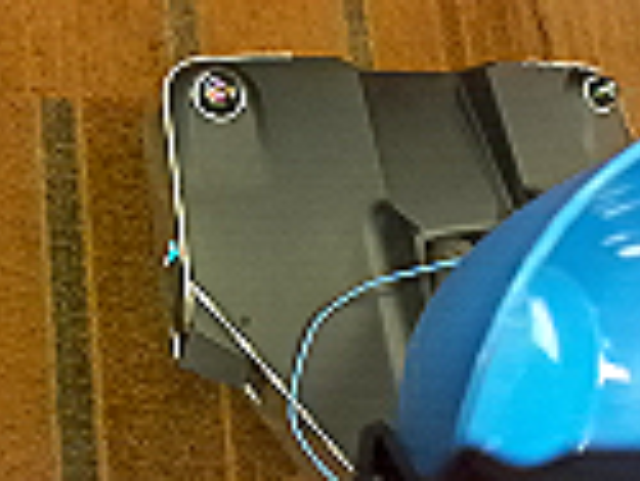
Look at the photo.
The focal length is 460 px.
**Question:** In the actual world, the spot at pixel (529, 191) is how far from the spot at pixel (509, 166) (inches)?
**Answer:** about 1.6in

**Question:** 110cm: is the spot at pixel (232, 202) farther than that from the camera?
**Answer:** no

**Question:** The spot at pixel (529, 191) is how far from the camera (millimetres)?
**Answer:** about 577mm

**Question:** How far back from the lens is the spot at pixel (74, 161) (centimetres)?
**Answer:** about 68.9cm

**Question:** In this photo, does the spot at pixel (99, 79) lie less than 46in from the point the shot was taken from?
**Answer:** yes

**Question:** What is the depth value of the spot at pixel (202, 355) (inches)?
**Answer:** about 16.8in

